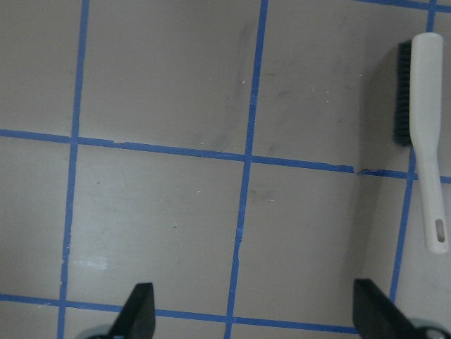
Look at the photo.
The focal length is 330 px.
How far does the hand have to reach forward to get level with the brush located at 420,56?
0.270 m

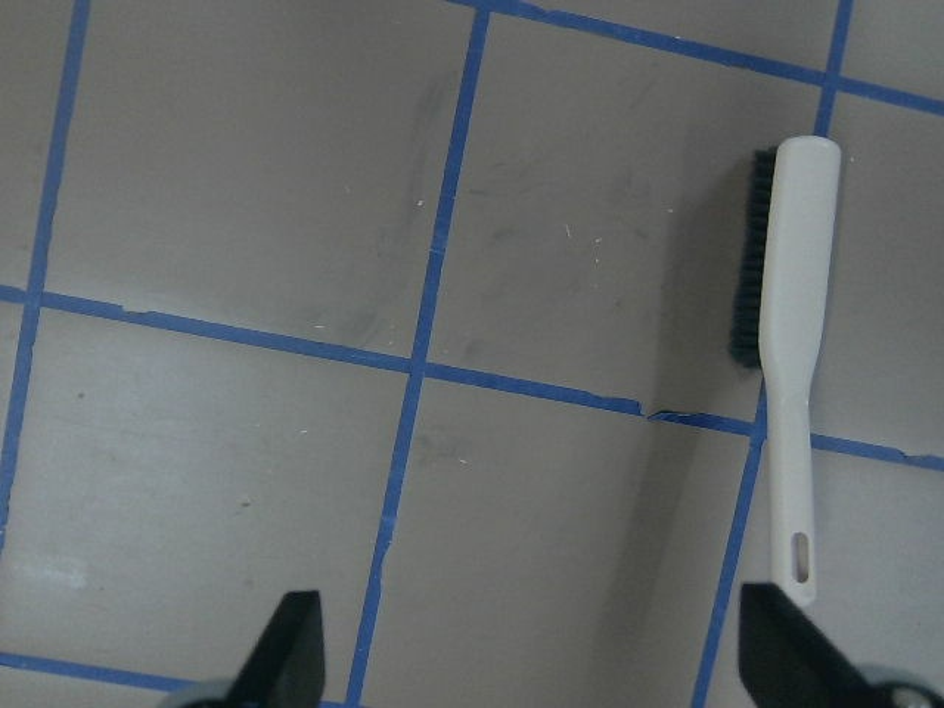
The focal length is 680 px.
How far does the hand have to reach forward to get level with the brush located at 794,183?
0.261 m

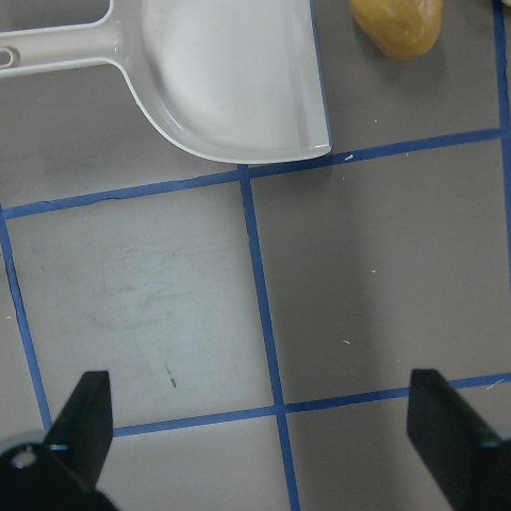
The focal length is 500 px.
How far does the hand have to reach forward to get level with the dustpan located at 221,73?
0.322 m

